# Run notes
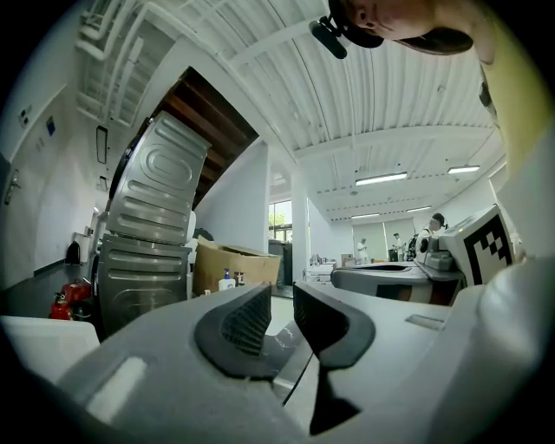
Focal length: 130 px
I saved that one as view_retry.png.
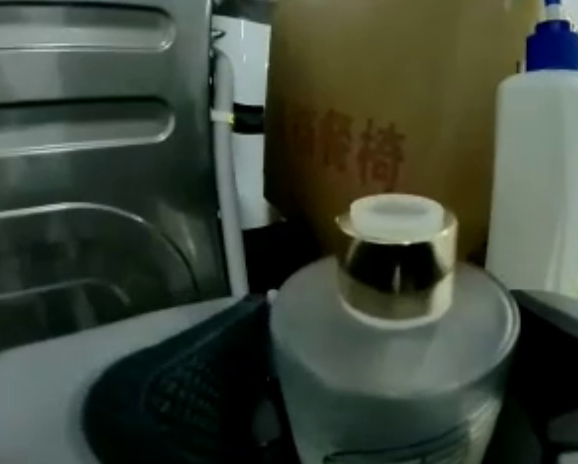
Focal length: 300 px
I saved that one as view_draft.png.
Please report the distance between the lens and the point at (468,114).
0.25 meters.

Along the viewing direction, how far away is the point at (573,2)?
0.73 meters.

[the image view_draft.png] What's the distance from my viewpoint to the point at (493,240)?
0.13 meters.

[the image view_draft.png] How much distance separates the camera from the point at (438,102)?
0.27 meters.

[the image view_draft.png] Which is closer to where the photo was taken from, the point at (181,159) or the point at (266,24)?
The point at (181,159).

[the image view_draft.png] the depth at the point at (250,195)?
1.06 meters.

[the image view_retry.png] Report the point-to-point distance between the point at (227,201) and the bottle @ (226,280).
1.51 meters.

